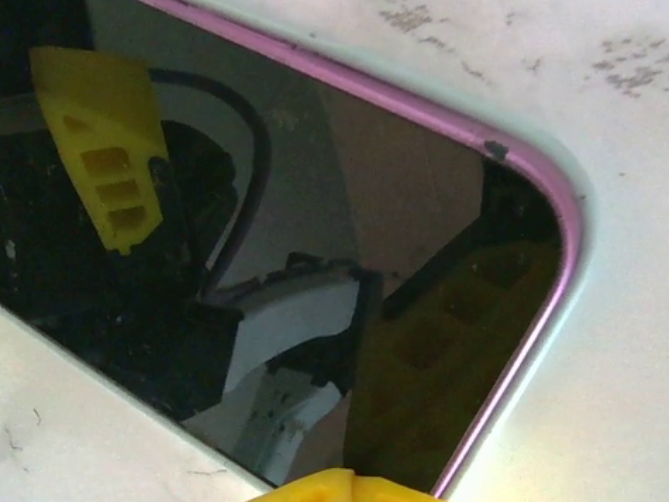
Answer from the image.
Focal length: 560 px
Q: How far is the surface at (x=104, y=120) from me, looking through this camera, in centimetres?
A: 9.1
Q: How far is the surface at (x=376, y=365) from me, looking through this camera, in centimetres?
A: 7.9
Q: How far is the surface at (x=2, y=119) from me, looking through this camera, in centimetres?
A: 10.2
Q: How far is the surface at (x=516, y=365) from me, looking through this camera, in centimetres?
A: 6.9
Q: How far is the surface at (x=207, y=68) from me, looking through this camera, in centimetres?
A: 7.8
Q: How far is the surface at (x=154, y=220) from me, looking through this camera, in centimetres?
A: 9.3
